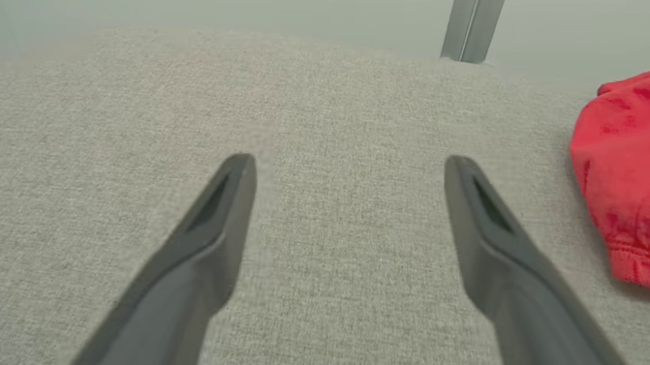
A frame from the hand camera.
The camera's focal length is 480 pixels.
Does the point at (184,79) lie farther from the camera than the point at (513,52)? Answer: no
distance camera the point at (223,325)
In millimeters, please. Roughly is fine. Say it as you would aloud. Answer: one hundred ninety-eight millimetres
distance the point at (268,304) and the point at (223,325)
In millimeters, please. Roughly is fine. Say it as you would aloud. Answer: twenty millimetres
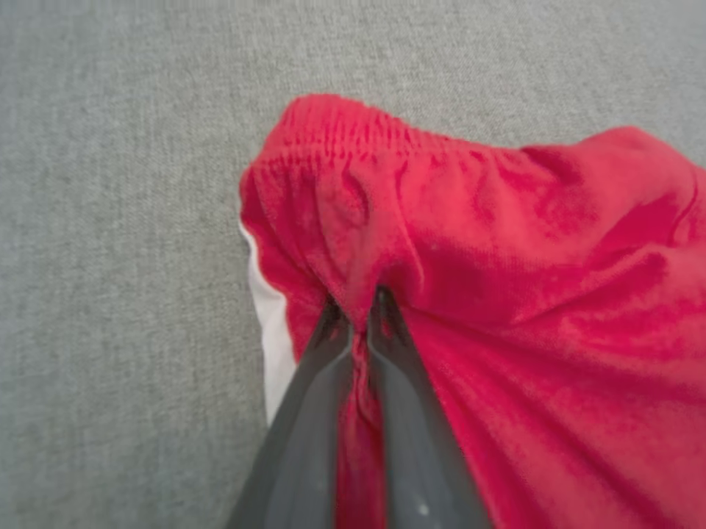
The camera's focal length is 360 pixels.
Does the point at (485,23) lie farther from the camera than the point at (96,438)? Answer: yes
distance camera the point at (630,21)
In millimeters, please. Roughly is fine. Say it as you would aloud. Answer: one hundred seventy-four millimetres
distance the point at (478,133) and the point at (431,29)
In millimeters, please. Roughly is fine. Say it as you would aloud. Answer: forty-six millimetres
